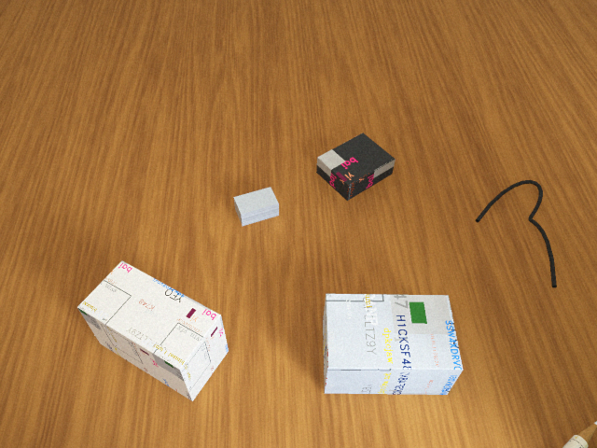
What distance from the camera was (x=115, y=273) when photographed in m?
0.523

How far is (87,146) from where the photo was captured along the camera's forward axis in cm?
75.0

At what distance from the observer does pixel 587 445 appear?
1.612ft

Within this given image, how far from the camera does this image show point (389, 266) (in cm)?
62.8

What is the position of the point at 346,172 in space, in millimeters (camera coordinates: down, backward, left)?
(-67, -682, -62)

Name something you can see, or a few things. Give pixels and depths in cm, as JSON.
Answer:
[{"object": "block", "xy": [256, 206], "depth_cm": 65.3}, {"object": "box", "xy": [354, 166], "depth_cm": 68.9}]

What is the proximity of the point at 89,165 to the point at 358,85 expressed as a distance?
0.427 meters

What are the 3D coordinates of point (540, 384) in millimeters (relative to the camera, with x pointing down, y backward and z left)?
(164, -540, -248)

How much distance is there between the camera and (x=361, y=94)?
83.1cm

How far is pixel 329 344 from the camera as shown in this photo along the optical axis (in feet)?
1.626

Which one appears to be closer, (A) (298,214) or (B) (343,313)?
(B) (343,313)

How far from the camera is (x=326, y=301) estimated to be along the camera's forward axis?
0.525 meters

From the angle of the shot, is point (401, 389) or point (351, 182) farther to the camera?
point (351, 182)

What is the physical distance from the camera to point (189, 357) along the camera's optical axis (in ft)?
1.546

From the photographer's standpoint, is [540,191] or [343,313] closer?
[343,313]

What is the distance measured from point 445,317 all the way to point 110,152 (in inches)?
19.90

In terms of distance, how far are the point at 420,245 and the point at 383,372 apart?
0.676ft

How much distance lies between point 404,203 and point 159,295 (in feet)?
1.119
